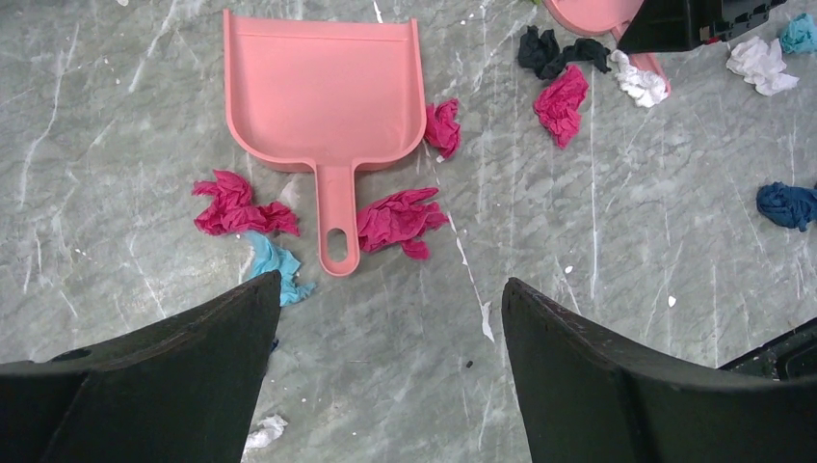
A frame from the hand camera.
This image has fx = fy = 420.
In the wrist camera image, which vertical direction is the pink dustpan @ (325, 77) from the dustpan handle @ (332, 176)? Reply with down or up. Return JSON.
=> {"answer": "up"}
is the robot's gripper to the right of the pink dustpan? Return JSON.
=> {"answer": true}
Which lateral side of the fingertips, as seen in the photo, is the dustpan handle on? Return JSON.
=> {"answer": "left"}
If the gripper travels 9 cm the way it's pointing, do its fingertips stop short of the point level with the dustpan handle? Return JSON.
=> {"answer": true}
